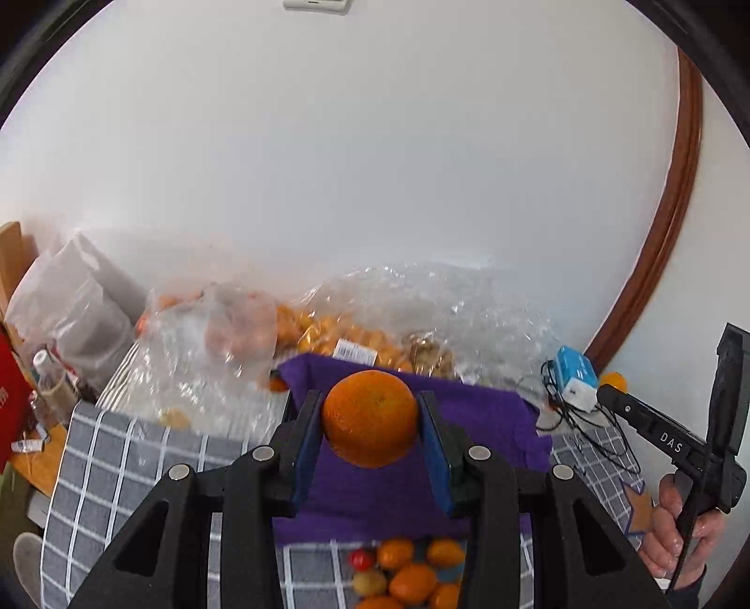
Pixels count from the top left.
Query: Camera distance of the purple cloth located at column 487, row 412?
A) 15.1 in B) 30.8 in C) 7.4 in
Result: A)
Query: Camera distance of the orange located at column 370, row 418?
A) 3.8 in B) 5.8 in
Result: A)
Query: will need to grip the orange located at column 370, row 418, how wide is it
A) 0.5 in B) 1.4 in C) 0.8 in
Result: B)
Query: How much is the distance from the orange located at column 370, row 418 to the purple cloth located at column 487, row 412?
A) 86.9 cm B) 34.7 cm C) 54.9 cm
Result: B)
